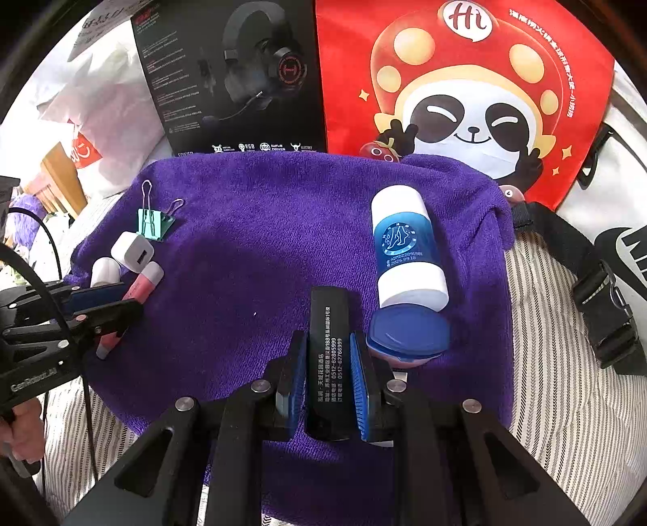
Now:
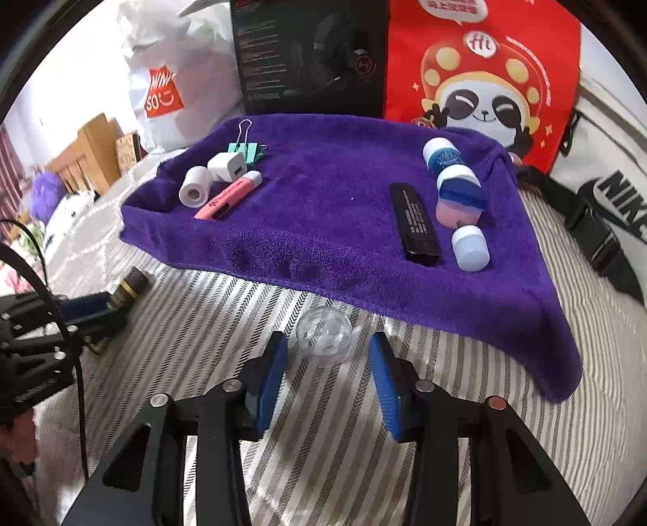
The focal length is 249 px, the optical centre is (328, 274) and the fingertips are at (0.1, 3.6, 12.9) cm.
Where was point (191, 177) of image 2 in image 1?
[97, 274]
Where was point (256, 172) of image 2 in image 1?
[155, 265]
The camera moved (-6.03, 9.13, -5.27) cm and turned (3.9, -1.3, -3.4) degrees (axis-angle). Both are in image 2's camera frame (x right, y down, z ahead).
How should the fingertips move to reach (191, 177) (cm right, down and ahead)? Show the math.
Same point in image 1: (97, 274)
Lens distortion: too large to triangulate
Depth: about 18.8 cm
Right of the camera: about -12.4 cm
Down from the camera: about -8.8 cm
Offset = (right, down, depth) - fingertips = (-12.4, -8.8, 18.8) - (0.1, 3.6, 12.9) = (-12.5, -12.4, 5.9) cm
Would closing now pinch that exact spot? no
